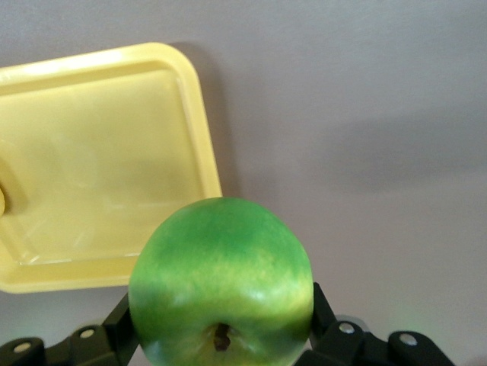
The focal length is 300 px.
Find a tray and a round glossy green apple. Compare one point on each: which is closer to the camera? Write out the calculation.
Tray: at (105, 142), depth ≈ 31.1 cm
Round glossy green apple: at (221, 287), depth ≈ 10.3 cm
Comparison: 10.3 < 31.1
Answer: round glossy green apple
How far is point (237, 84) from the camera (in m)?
0.28
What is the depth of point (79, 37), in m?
0.27
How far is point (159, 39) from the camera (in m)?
0.27
